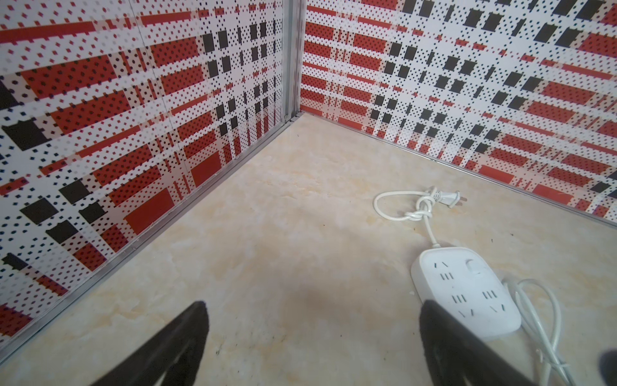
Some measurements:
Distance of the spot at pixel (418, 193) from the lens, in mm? 392
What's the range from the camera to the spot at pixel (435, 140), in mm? 526
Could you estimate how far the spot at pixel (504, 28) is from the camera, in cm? 36.7
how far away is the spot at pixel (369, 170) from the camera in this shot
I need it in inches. 17.3
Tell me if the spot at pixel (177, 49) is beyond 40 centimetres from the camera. Nope
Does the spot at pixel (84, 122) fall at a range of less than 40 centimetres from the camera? Yep
